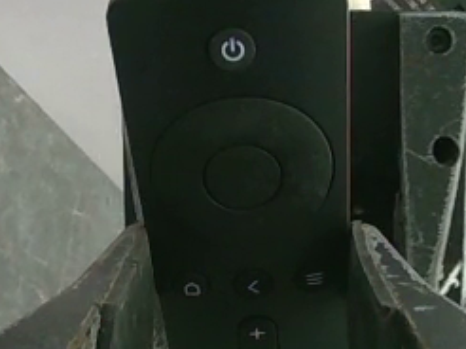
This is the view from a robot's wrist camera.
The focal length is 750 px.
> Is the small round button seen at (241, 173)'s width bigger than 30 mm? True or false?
false
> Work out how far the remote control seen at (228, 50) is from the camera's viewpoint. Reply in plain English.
About 125 mm from the camera.
